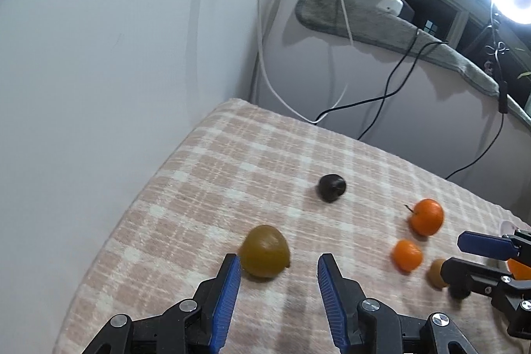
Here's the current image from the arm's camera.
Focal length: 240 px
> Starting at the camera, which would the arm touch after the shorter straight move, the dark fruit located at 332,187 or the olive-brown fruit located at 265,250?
the olive-brown fruit
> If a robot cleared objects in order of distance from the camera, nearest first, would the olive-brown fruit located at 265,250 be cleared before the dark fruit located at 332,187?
yes
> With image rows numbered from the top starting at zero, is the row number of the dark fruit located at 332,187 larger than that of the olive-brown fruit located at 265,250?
no
